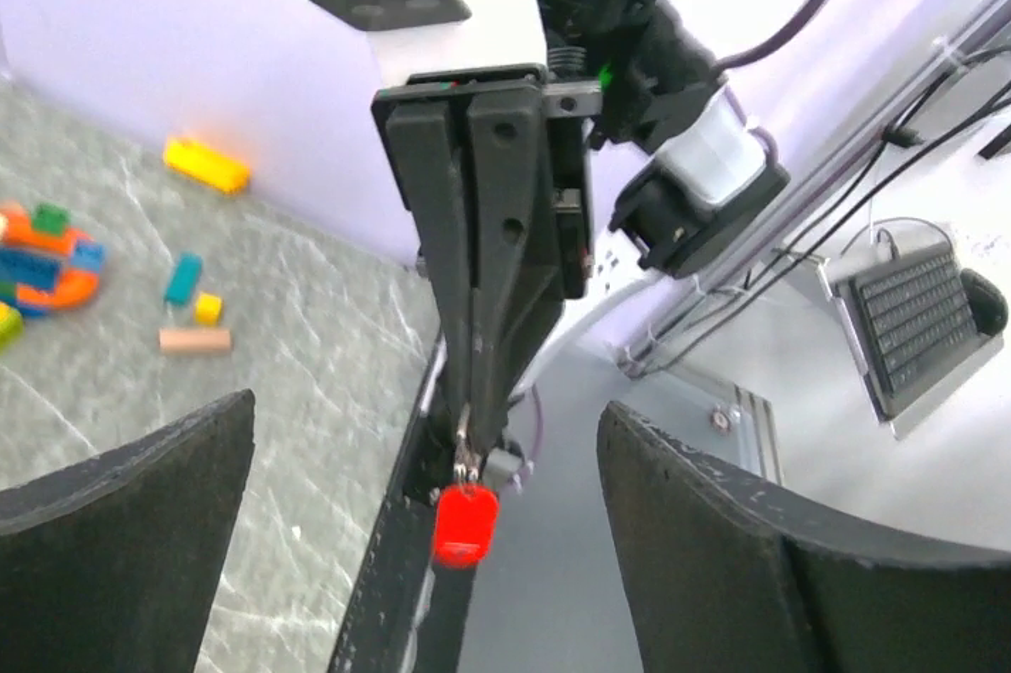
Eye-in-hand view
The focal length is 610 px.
The true width of the tag is 2.2 cm.
Of the keyboard and the tag, nearest the camera position is the tag.
